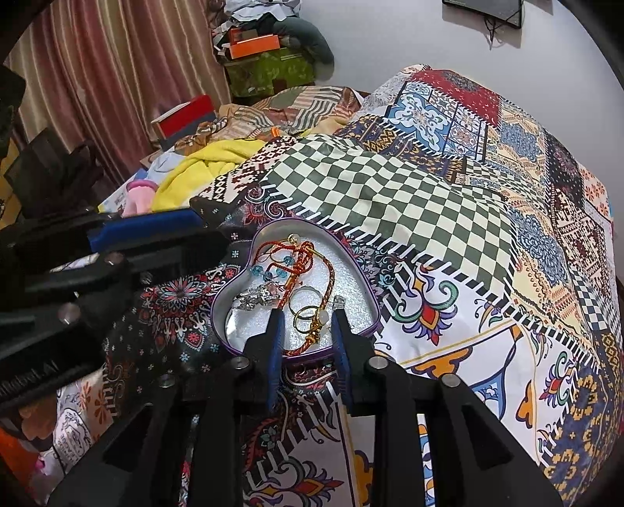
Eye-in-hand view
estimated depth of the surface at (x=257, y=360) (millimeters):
80
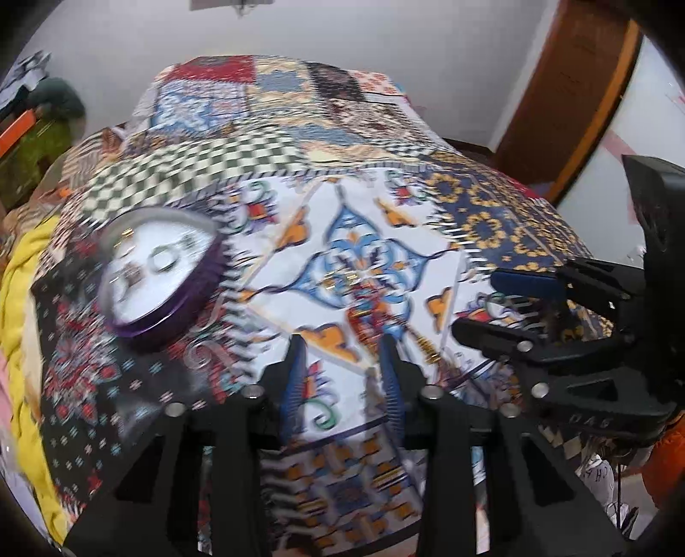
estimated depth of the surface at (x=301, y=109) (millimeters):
476
